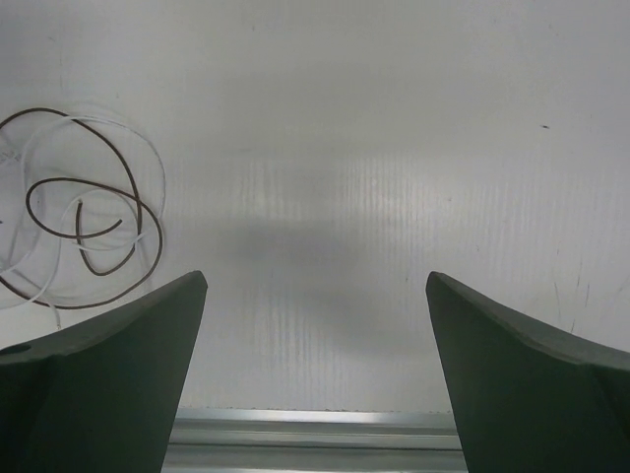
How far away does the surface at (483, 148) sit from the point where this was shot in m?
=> 0.227
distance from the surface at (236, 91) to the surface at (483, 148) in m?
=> 0.150
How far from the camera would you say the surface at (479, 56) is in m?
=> 0.223
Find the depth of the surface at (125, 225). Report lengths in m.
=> 0.233
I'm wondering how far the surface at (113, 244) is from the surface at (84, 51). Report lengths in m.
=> 0.115
